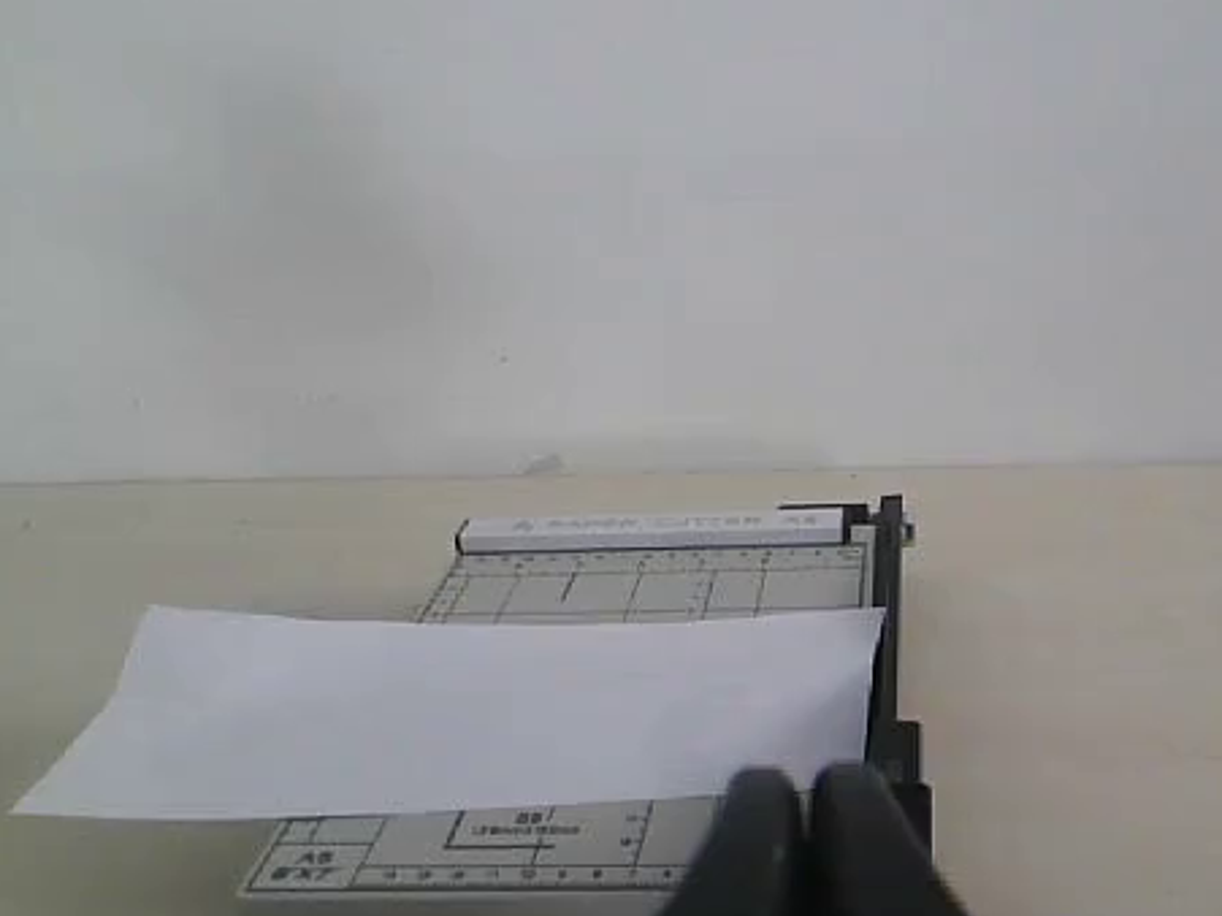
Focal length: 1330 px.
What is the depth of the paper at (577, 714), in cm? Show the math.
Actual span ≈ 26.0 cm
Edge pixels: (101, 713), (866, 716)
Span in the image = √((866 − 101)² + (716 − 713)²) = 765 px
Depth = focal length × actual span / span in the image = 1330 × 26.0 / 765 = 45.2 cm
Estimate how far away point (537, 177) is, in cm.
63.4
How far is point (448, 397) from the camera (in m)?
0.696
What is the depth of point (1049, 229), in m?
0.622
